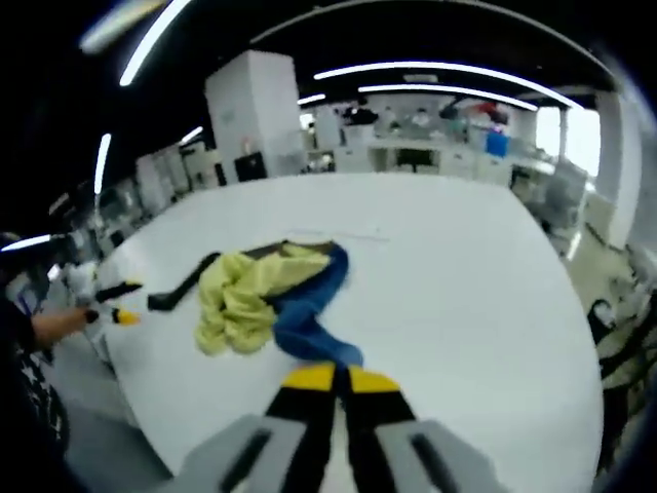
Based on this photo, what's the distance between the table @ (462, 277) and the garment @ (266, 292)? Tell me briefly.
Roughly 33.3 cm in a straight line.
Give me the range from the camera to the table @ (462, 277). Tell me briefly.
Somewhere near 33.8 cm.
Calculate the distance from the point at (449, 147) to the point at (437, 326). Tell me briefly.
Around 239.6 cm, point to point.
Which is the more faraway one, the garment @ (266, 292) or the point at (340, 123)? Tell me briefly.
My answer is the point at (340, 123).
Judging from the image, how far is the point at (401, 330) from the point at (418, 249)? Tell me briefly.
Around 20.7 cm, point to point.
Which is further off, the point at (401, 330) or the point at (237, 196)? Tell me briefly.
My answer is the point at (237, 196).
